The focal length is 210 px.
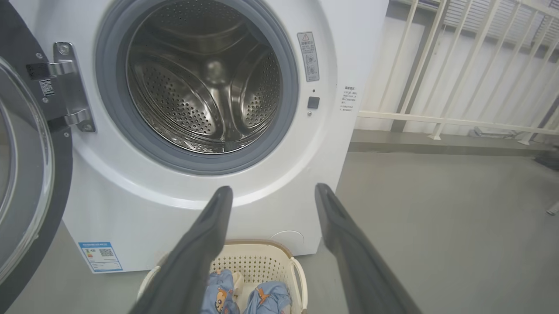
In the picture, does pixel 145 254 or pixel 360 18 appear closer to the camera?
pixel 360 18

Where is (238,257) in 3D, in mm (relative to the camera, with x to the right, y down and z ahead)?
(-104, 223, 534)

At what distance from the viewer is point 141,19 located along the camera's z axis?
30.9 centimetres

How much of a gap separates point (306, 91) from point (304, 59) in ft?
0.190

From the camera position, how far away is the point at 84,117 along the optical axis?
34.8cm

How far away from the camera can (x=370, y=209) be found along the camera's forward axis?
3.026ft

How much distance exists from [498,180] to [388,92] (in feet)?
2.943

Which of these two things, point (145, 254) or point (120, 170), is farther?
point (145, 254)

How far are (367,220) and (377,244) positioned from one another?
0.393 feet

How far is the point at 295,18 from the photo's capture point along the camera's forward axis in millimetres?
352

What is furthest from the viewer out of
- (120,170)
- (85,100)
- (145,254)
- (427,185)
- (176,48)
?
(427,185)

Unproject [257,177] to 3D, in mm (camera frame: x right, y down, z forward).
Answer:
(-50, 22, 491)

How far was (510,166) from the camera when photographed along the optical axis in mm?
1534

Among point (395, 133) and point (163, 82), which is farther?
point (395, 133)

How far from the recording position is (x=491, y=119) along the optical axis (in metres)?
1.723

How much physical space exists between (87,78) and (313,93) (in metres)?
0.387

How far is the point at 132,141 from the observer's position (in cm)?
39.4

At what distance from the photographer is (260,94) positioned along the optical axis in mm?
750

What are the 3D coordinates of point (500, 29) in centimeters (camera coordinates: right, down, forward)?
(151.5, -95.5, 136.1)

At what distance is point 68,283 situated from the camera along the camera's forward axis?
0.510 metres

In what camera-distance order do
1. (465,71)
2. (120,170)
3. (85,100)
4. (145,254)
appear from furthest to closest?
(465,71), (145,254), (120,170), (85,100)

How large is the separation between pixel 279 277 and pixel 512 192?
60.76 inches

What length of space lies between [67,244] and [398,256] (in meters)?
1.037
